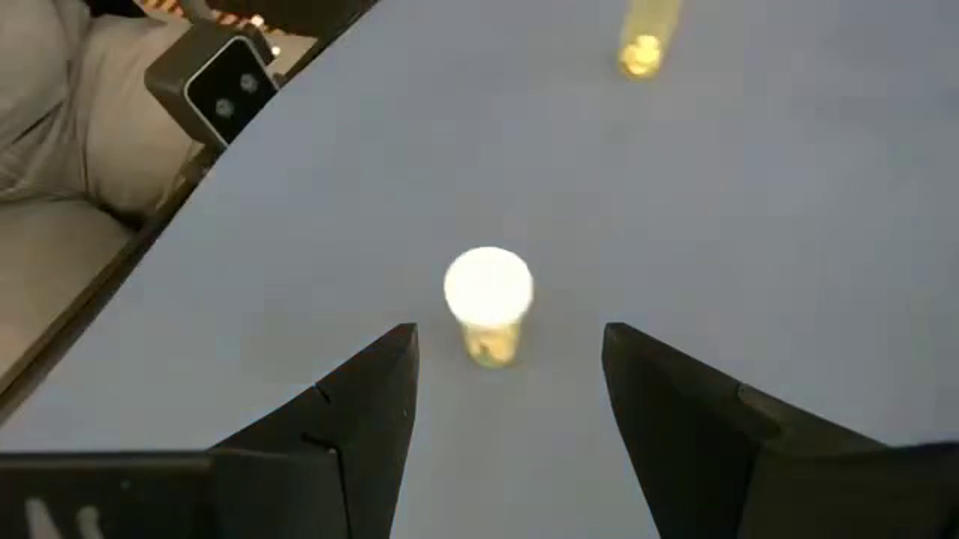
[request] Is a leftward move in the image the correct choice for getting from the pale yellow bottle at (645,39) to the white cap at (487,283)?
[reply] Yes.
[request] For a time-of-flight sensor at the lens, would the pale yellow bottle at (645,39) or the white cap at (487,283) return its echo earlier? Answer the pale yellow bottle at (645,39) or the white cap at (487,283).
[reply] The white cap.
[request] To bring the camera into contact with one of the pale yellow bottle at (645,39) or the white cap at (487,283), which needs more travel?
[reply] The pale yellow bottle.
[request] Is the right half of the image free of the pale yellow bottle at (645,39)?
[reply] No.
